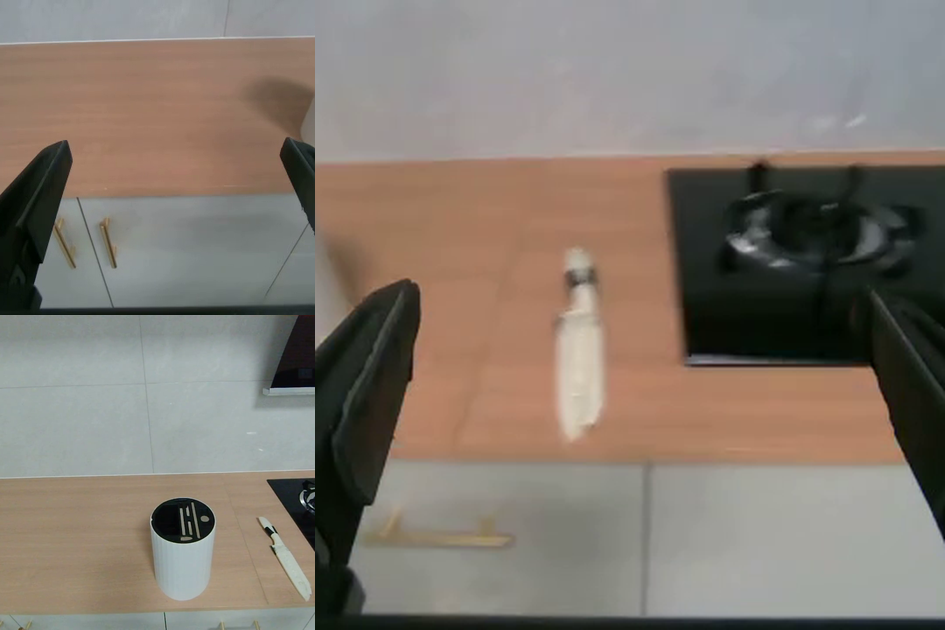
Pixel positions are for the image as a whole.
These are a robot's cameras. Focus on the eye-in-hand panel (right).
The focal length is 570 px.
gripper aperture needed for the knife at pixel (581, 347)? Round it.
Probably around 5 cm.

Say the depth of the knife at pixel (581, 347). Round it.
It's about 53 cm away.

